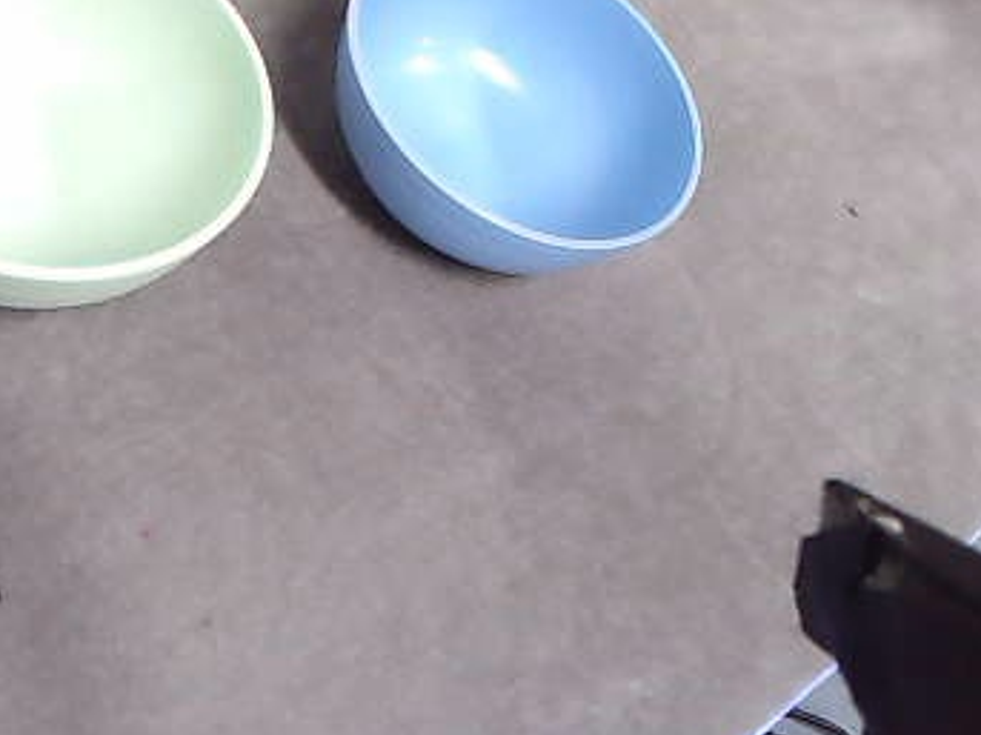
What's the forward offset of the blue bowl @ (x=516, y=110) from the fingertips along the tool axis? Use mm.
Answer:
approximately 382 millimetres
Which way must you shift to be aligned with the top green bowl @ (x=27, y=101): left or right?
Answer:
left
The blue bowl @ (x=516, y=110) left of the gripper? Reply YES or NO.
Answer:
NO
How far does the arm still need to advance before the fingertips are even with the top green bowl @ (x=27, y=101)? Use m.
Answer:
approximately 0.303 metres
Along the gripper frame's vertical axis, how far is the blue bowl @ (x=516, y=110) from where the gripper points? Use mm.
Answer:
down: 46 millimetres
